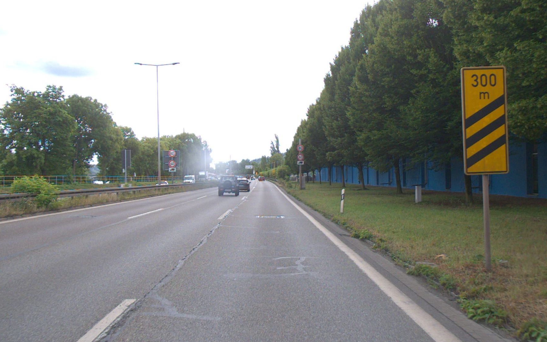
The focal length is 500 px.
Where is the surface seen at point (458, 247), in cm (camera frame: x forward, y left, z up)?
(997, -373, -148)

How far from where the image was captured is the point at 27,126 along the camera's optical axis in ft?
211

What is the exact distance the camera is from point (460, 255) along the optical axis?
9.00 meters

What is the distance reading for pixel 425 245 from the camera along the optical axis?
1054cm

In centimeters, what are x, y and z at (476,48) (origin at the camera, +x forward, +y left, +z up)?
(1264, -520, 299)

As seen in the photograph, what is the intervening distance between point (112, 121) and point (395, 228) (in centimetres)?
7211

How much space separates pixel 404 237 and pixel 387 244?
4.62 feet

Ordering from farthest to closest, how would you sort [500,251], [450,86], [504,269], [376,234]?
1. [450,86]
2. [376,234]
3. [500,251]
4. [504,269]

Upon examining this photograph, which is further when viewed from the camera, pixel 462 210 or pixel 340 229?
pixel 462 210

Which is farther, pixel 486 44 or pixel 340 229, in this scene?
pixel 340 229

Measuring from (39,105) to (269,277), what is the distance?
213 ft

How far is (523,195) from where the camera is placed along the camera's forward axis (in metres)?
29.3

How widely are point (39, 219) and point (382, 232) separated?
12.0 metres

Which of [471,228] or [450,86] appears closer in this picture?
[471,228]

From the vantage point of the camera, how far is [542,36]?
31.8ft

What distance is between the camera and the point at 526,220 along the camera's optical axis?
1500 centimetres

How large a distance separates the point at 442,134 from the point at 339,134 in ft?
46.9

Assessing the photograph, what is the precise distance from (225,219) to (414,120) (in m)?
9.50

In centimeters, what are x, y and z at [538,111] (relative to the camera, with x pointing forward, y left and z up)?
(1033, -555, 119)

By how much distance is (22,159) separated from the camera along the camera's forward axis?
65.2 m

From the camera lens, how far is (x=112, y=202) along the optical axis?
28481 mm

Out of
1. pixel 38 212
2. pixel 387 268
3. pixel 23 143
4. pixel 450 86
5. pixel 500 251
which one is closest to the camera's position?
pixel 387 268

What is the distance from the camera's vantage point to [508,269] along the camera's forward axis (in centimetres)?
746
